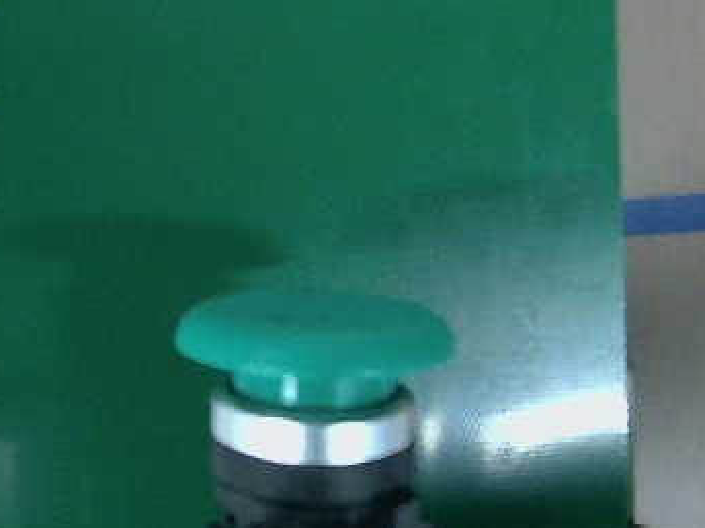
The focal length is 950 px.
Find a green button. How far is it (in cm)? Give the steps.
Pixel: (296, 346)
Opposite edges: (179, 348), (451, 348)
Size in pixels = 451 - 179 = 272 px
Physical size ≈ 4.1 cm
Depth = focal length · physical size / size in pixels = 950 · 4.1 / 272 = 14.3 cm
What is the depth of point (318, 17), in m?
0.17
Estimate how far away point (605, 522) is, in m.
0.18
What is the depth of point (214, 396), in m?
0.14
